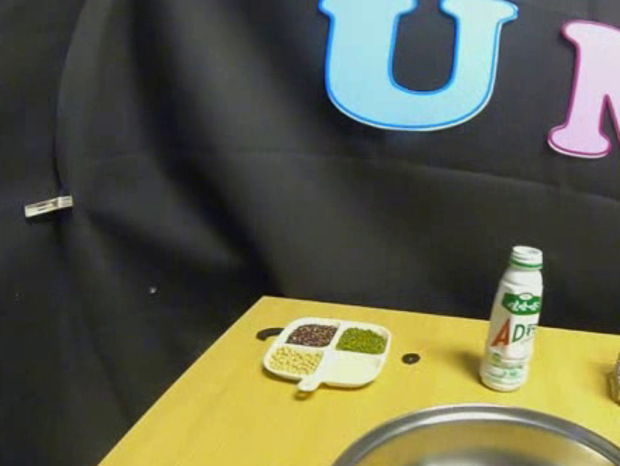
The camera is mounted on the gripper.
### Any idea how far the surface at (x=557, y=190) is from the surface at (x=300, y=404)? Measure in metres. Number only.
0.604

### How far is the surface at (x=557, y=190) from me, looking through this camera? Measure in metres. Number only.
0.723

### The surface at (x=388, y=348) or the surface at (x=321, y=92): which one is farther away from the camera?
surface at (x=321, y=92)

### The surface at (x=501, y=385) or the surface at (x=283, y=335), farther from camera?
surface at (x=283, y=335)

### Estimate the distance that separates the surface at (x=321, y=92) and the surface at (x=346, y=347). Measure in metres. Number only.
0.488

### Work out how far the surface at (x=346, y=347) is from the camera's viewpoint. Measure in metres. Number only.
0.607

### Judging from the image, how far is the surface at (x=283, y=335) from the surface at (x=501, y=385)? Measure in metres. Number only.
0.316

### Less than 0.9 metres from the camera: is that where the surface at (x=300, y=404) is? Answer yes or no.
yes

